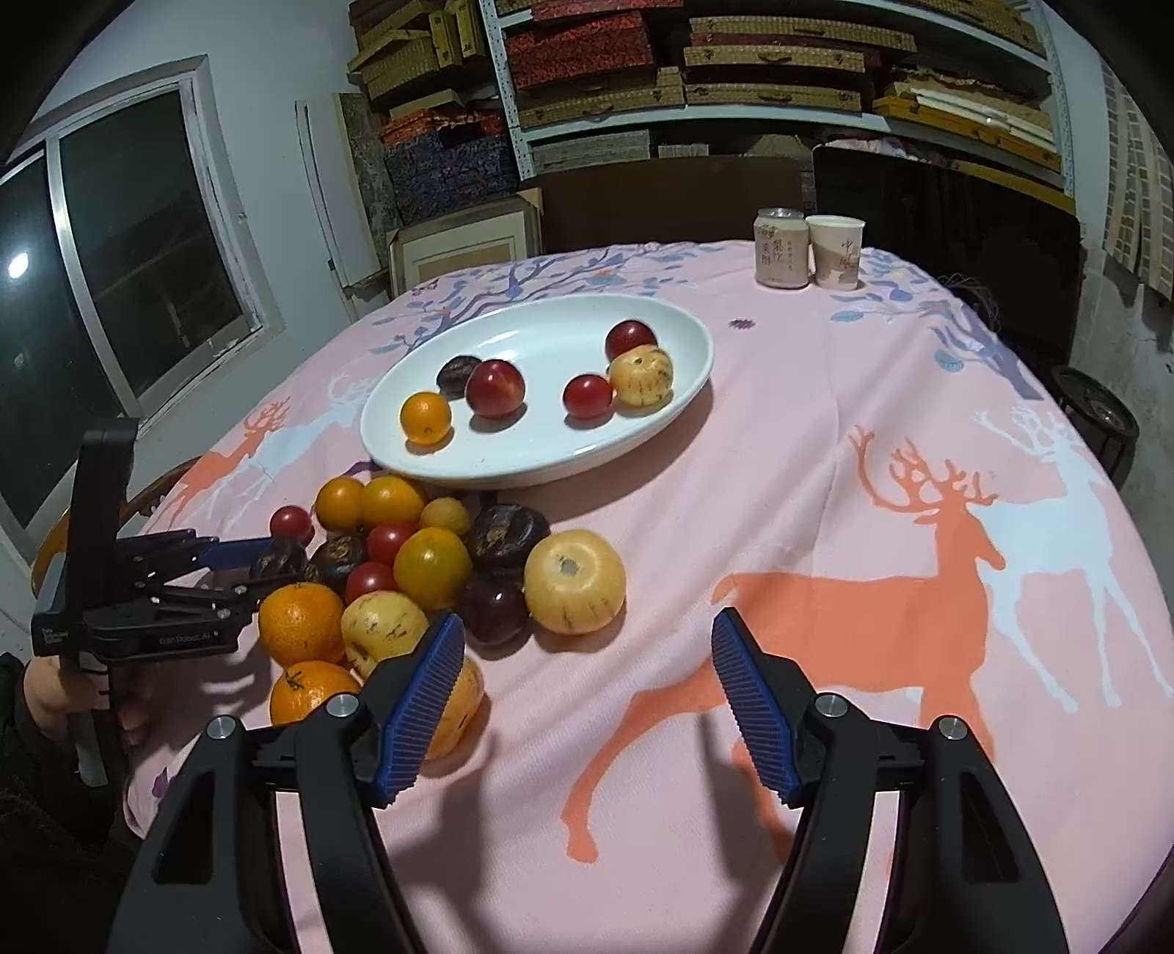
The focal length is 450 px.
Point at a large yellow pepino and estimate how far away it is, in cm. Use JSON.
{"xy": [574, 582], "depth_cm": 16.8}
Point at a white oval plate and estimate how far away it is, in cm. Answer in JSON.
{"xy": [536, 338], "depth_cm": 39.3}
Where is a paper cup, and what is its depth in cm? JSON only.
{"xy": [835, 252], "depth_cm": 40.0}
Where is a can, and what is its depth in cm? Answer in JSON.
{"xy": [782, 246], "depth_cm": 41.1}
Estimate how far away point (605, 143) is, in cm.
110.8
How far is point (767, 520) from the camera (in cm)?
19.4
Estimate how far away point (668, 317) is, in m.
0.337
